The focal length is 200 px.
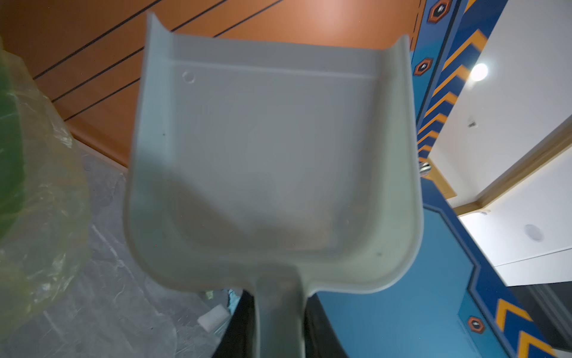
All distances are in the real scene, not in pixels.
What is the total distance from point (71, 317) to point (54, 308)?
29mm

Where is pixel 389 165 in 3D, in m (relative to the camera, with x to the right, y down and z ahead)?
(0.053, -0.004, 0.097)

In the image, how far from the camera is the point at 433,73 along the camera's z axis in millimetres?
504

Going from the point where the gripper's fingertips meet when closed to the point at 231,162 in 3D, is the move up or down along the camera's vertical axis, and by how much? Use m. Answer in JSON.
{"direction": "up", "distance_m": 0.056}

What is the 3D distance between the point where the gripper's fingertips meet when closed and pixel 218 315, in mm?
711

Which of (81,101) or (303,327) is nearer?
(303,327)

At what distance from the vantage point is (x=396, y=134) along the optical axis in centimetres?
9.6

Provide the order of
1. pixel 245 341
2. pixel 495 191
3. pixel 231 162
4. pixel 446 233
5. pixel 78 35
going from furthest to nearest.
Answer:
1. pixel 495 191
2. pixel 446 233
3. pixel 78 35
4. pixel 231 162
5. pixel 245 341

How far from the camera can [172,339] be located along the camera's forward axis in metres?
0.48

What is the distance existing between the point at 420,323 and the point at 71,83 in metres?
1.16

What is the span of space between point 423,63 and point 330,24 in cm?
27.0

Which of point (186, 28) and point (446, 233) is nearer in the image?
point (186, 28)

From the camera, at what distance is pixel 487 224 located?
1851mm

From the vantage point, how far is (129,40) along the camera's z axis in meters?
0.34

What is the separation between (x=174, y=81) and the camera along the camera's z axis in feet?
0.33

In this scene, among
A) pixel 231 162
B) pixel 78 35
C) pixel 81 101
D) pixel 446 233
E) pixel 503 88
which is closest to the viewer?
pixel 231 162

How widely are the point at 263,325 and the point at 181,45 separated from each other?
0.12 metres

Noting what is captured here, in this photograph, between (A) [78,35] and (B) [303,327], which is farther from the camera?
(A) [78,35]

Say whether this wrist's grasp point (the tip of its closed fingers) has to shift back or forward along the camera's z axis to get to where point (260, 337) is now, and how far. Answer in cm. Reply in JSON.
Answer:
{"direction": "back", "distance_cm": 2.1}

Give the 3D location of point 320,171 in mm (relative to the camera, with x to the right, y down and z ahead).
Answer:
(20, -2, 99)

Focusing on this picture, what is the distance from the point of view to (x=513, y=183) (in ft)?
4.90

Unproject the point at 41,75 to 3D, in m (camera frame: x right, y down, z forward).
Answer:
(-0.414, -0.161, 0.348)

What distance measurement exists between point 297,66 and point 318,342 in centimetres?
10.9

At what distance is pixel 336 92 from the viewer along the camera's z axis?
102mm

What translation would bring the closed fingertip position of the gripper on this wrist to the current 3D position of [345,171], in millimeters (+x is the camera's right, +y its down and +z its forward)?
(33, -53, 5)

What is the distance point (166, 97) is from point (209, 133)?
0.03 metres

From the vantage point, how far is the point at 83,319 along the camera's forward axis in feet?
1.12
